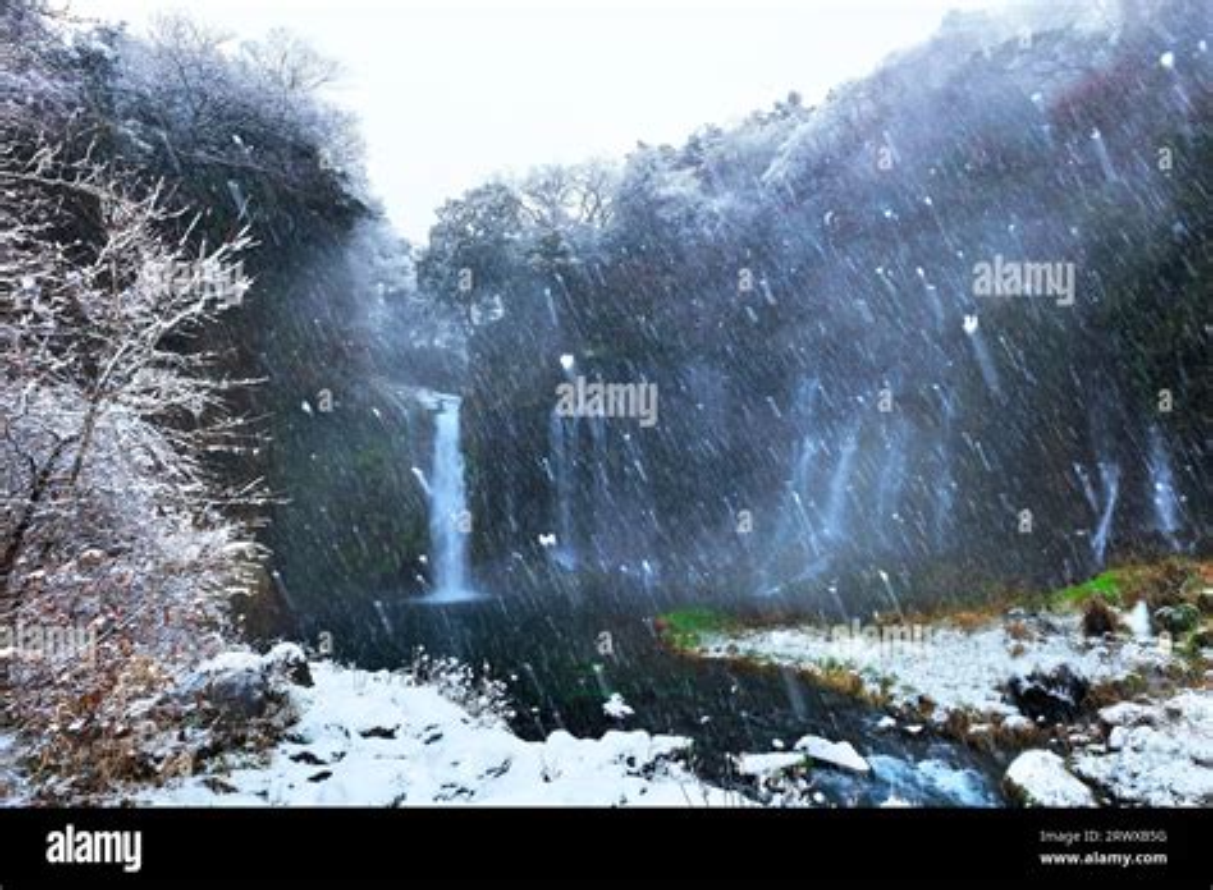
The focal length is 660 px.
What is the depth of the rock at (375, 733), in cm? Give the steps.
Opposite edges: (359, 731), (396, 733)
Physical span: about 32.3 cm
Span in the image = sqrt((396 - 359)^2 + (733 - 731)^2) = 37 px
Depth = focal length * physical span / span in the image = 660 * 32.3 / 37 = 576.2 cm
